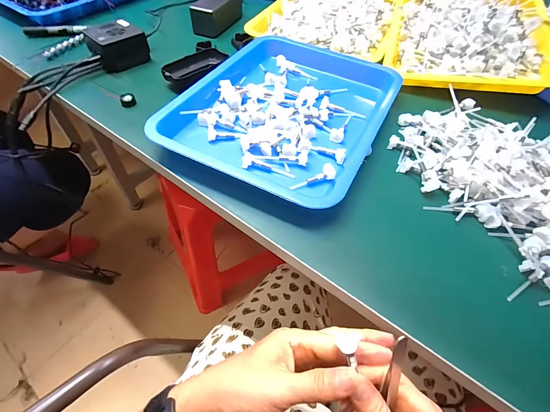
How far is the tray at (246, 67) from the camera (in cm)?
43.7
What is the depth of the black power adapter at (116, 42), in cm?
49.5
